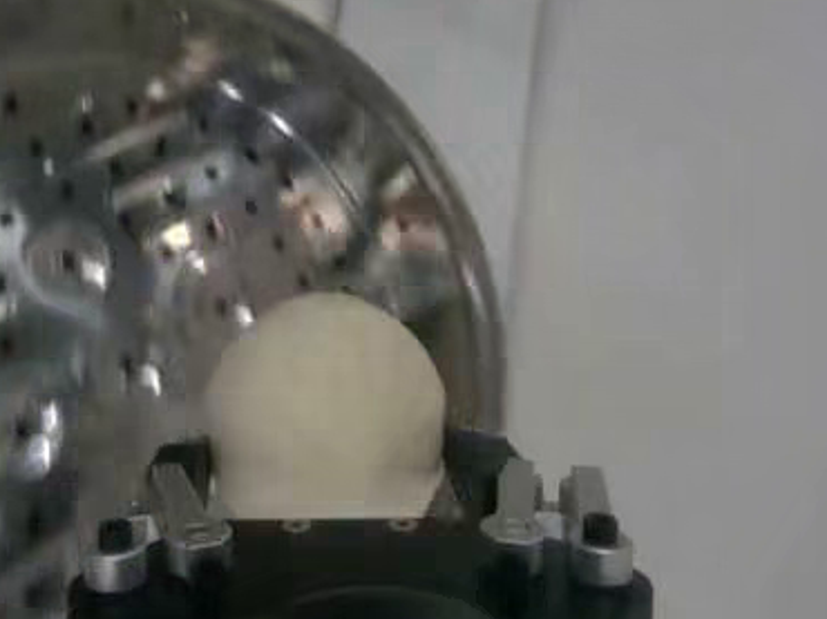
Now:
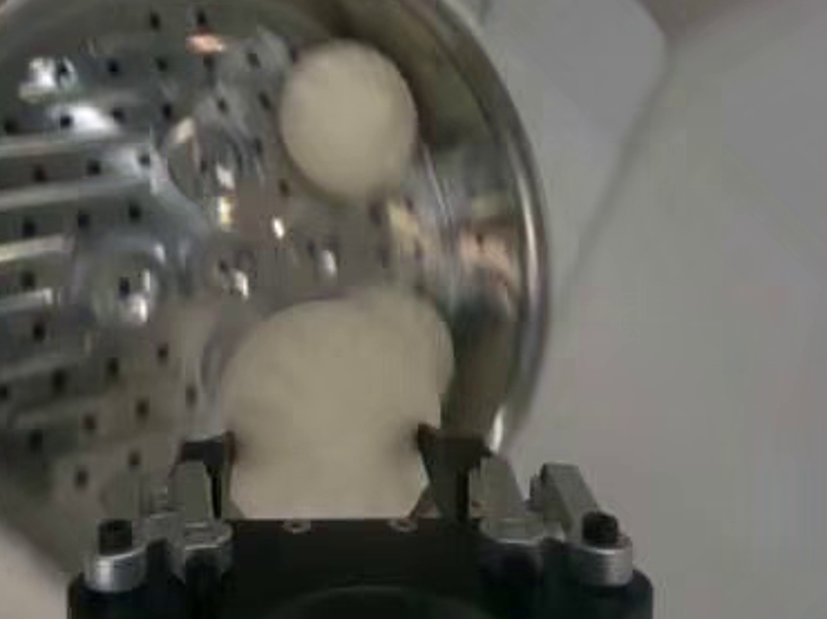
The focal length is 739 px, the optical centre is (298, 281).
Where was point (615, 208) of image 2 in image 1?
[543, 125]
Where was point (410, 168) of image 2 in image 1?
[302, 180]
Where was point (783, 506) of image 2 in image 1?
[808, 390]
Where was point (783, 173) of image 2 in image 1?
[697, 37]
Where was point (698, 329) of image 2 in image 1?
[664, 227]
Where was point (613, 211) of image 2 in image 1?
[542, 128]
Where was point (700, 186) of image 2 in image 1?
[619, 76]
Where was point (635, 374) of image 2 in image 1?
[616, 292]
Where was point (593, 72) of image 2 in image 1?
out of view
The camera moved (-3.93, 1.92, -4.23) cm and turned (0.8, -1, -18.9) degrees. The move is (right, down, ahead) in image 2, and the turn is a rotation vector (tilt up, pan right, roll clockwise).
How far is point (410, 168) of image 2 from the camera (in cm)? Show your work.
Match in image 1: (302, 180)
Lens distortion: small
Without the rotation = (302, 180) rotated by (-0.8, 1, 18.9) degrees = (345, 199)
Parallax in x = 345 − 410 = -65 px
Pixels from centre = 345 − 298 = 47 px
Depth = (focal length × move right − pixels from centre × move ahead) / parallax = (739 × (-3.93) − 47 × (-4.23)) / (-65) = (-2904.27 − (-198.81)) / (-65) = -2705.46 / (-65) = 41.6 cm
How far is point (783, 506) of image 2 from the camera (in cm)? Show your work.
Match in image 1: (808, 390)
Lens distortion: small
Without the rotation = (808, 390) rotated by (-0.8, 1, 18.9) degrees = (763, 566)
Parallax in y = 566 − 506 = 60 px
Pixels from centre = 566 − 281 = 285 px
Depth = (focal length × move down − pixels from centre × move ahead) / parallax = (739 × 1.92 − 285 × (-4.23)) / 60 = (1418.88 − (-1205.55)) / 60 = 2624.43 / 60 = 43.7 cm
